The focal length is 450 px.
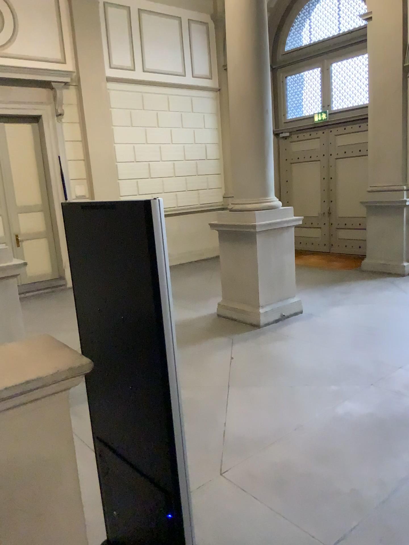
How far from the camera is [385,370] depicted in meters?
4.21

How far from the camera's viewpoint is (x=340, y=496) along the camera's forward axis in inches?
104

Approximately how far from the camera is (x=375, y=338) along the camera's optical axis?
4.95m

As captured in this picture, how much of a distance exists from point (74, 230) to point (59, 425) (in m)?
0.82

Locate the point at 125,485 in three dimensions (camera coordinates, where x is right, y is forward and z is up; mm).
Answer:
(-360, 2047, -970)

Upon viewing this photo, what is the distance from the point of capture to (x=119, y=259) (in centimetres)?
172

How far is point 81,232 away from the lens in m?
1.94

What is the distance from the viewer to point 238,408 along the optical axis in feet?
12.2

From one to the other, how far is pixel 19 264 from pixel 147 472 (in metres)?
2.59

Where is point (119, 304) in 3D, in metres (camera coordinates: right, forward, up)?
(-0.34, 1.79, -0.13)

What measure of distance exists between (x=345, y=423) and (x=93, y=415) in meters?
2.05

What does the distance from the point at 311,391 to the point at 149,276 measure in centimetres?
278

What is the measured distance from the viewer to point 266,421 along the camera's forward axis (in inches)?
137

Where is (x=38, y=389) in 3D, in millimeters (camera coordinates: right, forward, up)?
(-539, 1462, -383)

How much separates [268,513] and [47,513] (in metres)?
1.43

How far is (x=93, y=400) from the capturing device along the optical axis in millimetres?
2129

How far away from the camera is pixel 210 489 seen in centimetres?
277
